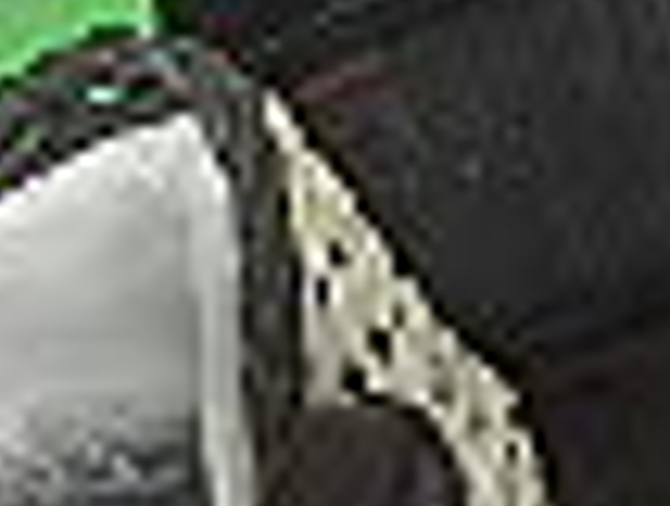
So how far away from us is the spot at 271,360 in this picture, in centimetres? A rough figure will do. 17 centimetres
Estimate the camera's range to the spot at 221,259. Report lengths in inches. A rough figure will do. 7 inches
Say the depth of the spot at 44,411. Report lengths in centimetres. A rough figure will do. 26 centimetres
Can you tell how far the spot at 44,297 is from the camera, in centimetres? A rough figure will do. 23 centimetres
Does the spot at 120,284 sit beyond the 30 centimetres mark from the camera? no
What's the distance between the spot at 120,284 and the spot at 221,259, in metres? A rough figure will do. 0.05 metres
